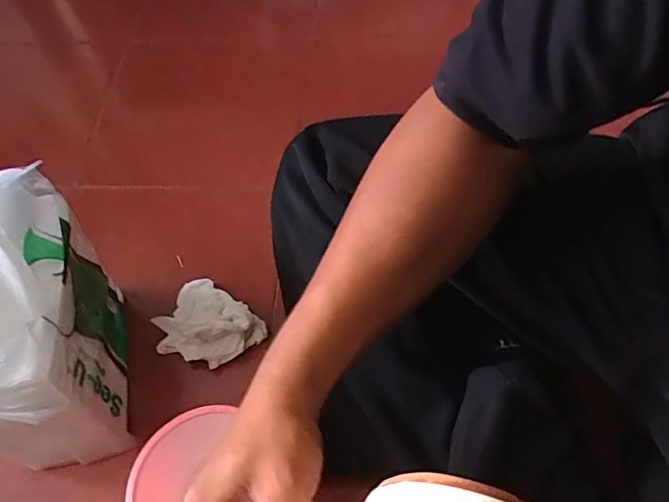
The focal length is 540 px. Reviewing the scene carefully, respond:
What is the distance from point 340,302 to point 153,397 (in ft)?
1.088

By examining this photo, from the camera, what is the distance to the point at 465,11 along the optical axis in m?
1.619

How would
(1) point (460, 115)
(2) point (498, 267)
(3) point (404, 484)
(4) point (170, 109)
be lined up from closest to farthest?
(3) point (404, 484) → (1) point (460, 115) → (2) point (498, 267) → (4) point (170, 109)

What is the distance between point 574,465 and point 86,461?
0.451 meters

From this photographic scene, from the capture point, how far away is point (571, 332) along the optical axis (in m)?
0.419

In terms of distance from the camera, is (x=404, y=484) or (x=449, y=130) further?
(x=449, y=130)

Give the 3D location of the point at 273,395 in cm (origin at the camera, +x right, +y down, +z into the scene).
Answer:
(-3.5, 8.3, 30.0)

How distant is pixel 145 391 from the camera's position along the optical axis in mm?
557

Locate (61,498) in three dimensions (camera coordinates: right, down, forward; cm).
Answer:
(-27.0, 24.6, 51.2)

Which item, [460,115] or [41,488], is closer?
[460,115]

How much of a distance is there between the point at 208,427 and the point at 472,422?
0.229 metres

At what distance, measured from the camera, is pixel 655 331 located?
1.283 ft

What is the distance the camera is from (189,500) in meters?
0.276

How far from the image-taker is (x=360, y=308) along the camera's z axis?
1.038 ft

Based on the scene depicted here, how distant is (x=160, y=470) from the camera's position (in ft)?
1.465

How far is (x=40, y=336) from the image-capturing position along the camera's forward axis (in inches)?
15.93

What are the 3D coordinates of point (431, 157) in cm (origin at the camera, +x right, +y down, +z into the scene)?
(5.7, -5.3, 32.3)

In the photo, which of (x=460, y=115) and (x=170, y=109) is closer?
(x=460, y=115)

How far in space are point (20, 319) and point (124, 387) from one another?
0.189m

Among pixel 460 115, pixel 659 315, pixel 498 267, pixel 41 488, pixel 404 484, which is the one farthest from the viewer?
pixel 41 488

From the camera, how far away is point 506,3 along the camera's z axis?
28.6cm

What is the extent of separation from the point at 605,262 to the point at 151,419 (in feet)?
1.456

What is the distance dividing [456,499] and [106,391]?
1.304 feet
